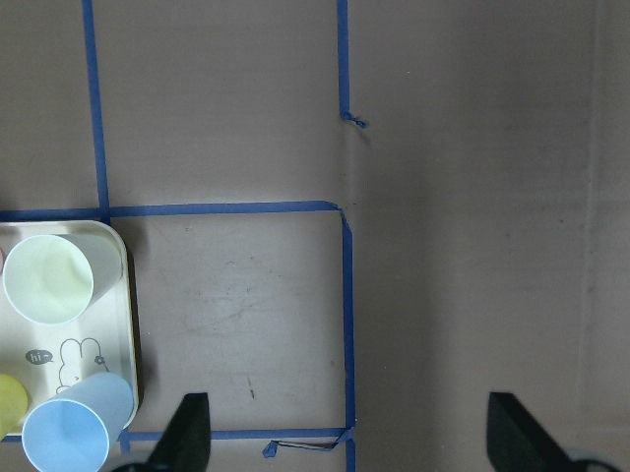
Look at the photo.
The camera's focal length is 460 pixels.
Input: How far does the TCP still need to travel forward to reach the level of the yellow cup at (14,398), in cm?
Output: 27.9 centimeters.
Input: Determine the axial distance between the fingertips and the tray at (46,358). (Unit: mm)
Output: 304 millimeters.
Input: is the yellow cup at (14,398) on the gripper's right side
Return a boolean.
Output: False
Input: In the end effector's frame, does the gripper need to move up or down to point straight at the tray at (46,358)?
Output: Down.
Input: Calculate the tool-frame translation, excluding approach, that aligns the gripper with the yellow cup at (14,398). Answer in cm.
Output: Left by 31.8 centimeters; down by 13.7 centimeters.
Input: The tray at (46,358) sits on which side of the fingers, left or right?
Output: Left.
